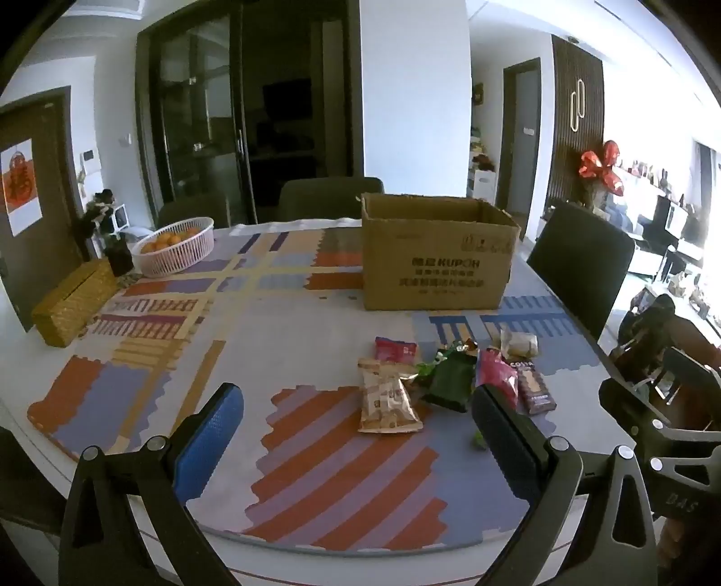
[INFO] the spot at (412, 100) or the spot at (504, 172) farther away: The spot at (504, 172).
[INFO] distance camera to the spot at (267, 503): 20cm.
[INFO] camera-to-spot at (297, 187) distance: 91cm.
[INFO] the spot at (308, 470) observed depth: 23cm.
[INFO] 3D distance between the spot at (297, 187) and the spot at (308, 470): 90cm.
